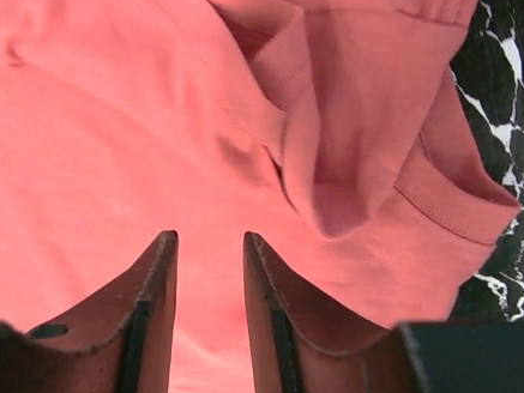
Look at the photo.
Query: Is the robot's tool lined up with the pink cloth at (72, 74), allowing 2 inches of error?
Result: No.
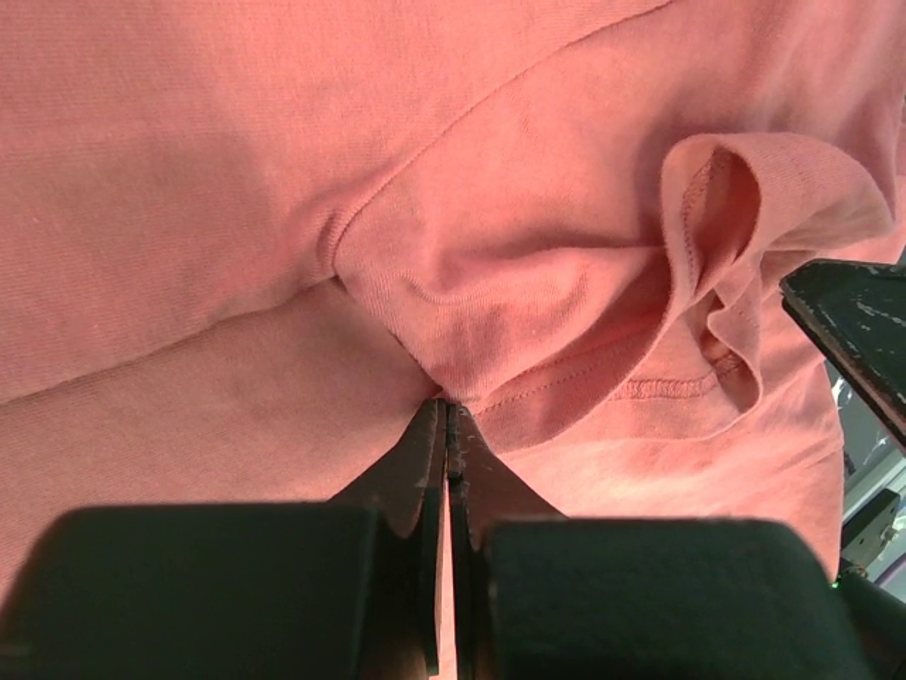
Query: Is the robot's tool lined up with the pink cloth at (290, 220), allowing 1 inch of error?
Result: No.
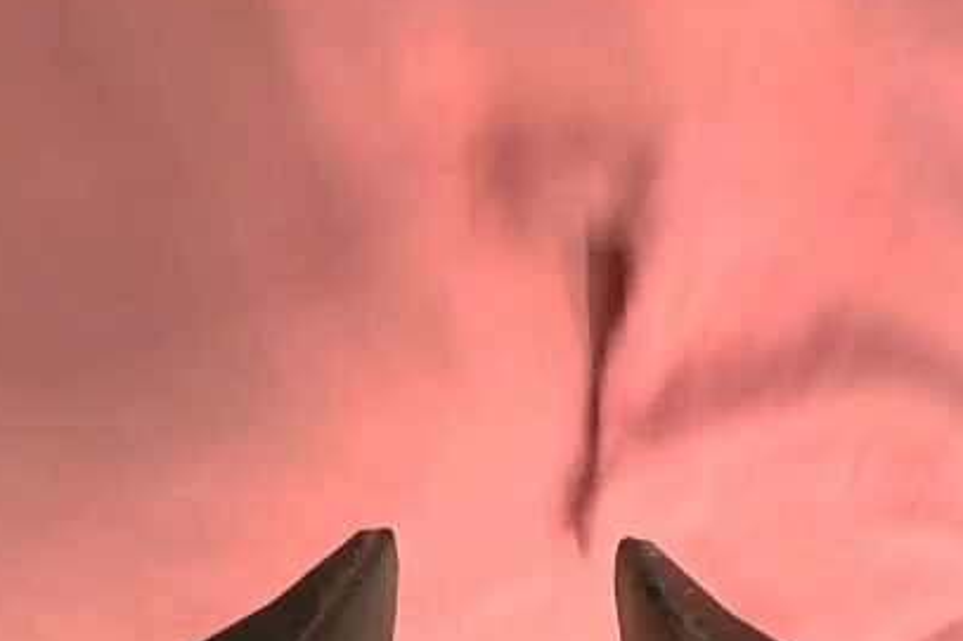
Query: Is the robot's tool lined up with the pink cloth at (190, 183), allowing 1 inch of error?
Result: No.
